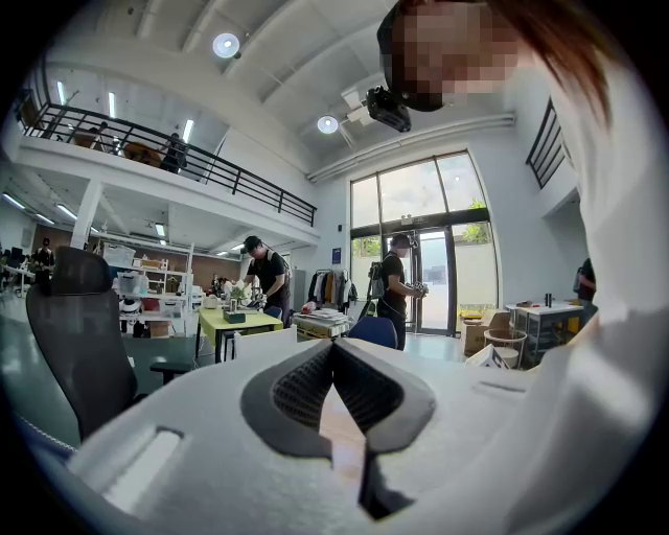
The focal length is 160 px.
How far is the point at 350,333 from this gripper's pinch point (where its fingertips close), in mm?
1408

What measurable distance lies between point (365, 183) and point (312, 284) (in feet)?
11.448

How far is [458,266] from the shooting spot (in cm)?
291.1

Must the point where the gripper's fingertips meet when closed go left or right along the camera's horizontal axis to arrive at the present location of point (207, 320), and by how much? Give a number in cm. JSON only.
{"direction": "left", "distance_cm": 113.0}

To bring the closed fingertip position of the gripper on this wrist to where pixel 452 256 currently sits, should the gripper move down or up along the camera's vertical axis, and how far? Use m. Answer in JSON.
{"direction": "up", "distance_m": 0.190}

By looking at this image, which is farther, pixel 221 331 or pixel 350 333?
pixel 350 333

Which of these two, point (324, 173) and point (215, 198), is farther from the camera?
point (324, 173)

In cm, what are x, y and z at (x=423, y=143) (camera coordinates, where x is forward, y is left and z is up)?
(322.5, -235.7, 313.6)

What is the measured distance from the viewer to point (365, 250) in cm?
432.2

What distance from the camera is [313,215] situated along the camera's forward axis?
16.639 feet

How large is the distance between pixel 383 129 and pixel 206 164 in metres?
4.800

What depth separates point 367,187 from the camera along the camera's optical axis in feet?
14.880

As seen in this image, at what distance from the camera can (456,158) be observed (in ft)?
9.921

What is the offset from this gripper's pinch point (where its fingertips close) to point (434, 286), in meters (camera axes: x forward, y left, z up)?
(3.048, -2.228, -0.484)

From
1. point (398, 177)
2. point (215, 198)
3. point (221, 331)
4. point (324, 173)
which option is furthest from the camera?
point (324, 173)

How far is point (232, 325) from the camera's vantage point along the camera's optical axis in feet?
3.668

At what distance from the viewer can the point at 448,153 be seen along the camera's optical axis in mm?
3097

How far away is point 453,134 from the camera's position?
2709mm

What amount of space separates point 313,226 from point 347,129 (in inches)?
128.77

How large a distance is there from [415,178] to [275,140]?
4.157 meters

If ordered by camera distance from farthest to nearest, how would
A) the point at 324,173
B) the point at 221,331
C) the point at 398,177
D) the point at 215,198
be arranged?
the point at 324,173 → the point at 398,177 → the point at 215,198 → the point at 221,331

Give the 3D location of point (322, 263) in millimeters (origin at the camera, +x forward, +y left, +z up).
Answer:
(4680, 346, -30)

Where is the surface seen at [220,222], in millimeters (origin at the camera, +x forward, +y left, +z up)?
(3403, 2865, 1027)

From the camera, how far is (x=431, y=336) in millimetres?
3009

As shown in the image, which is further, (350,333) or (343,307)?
(343,307)

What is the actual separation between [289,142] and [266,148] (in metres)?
0.911

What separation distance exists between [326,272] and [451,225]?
126.85 inches
